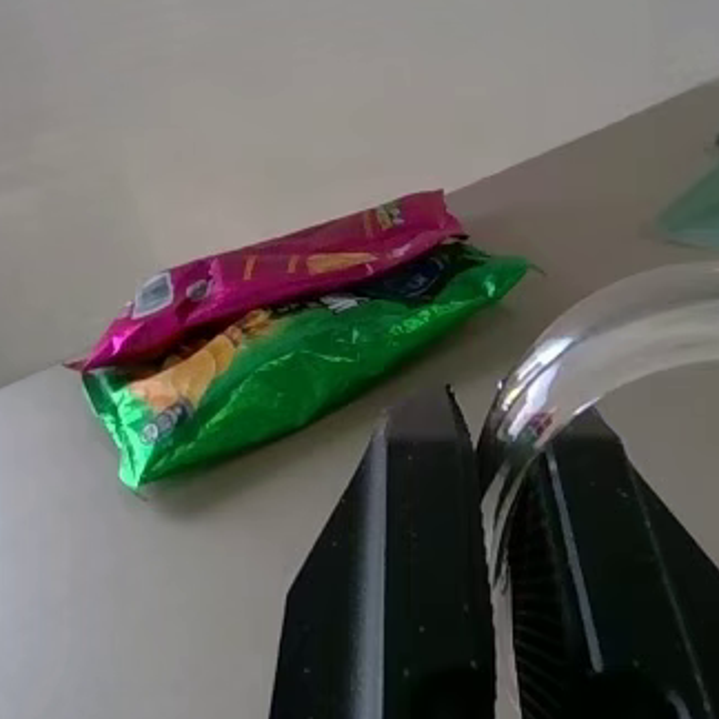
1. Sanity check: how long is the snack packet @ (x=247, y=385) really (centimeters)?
19.7
